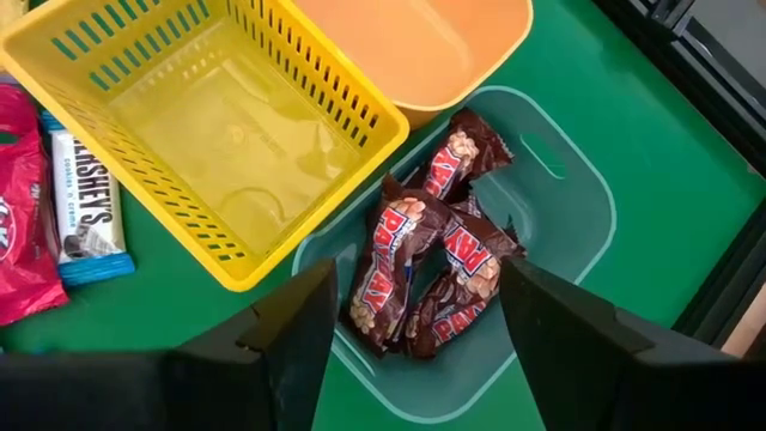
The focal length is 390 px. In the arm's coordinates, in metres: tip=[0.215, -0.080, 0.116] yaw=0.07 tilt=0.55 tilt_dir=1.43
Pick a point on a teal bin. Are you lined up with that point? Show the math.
Teal bin: pixel (563, 205)
Spot straight below the gripper: (378, 283)
Error right in the picture ≈ 0.108 m
Error up in the picture ≈ 0.045 m
Picture right, in the arm's axes = (cos(yaw), sin(yaw)) = (cos(0.07), sin(0.07)) = (0.998, 0.070)
Picture up, in the arm's axes = (-sin(yaw), cos(yaw)) = (-0.070, 0.998)
Move = error right × picture right + error up × picture up = 0.108 × (0.998, 0.070) + 0.045 × (-0.070, 0.998) = (0.105, 0.052) m
Goal = tip + move = (0.215, -0.080) + (0.105, 0.052) = (0.320, -0.028) m
Distance to move = √(0.105² + 0.052²) = 0.117 m
Lined up (within 0.02 m)? 0.117 ≥ 0.02, so no
